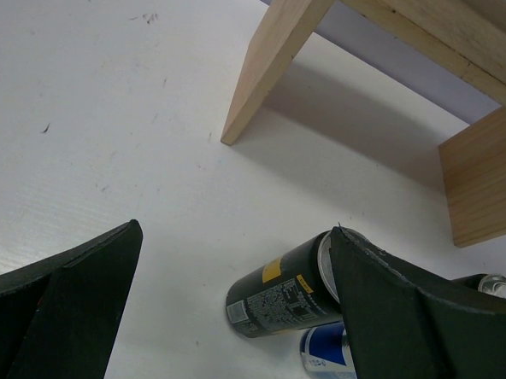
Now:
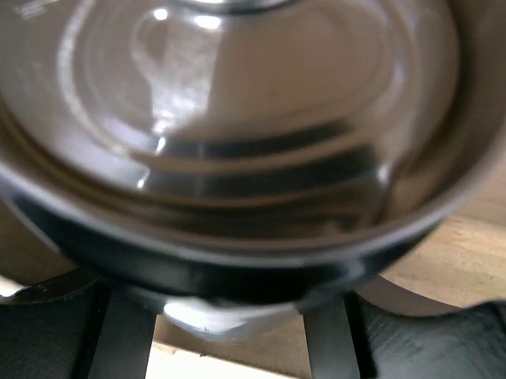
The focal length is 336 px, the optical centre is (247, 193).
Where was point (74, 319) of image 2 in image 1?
on the gripper
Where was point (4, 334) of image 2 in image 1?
on the gripper
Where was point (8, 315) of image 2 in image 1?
on the gripper
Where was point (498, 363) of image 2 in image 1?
on the gripper
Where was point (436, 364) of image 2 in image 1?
on the gripper
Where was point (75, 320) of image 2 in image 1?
on the gripper
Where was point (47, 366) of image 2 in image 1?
on the gripper
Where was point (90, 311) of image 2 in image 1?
on the gripper
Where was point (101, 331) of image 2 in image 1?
on the gripper
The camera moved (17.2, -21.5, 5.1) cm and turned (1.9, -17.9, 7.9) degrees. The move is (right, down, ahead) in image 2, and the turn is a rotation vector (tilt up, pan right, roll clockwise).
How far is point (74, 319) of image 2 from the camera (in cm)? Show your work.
Match in image 1: it moves with the camera, so can't triangulate
Depth ≈ 9.0 cm
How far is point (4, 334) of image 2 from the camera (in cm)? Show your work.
Match in image 1: it moves with the camera, so can't triangulate
Depth ≈ 6.4 cm
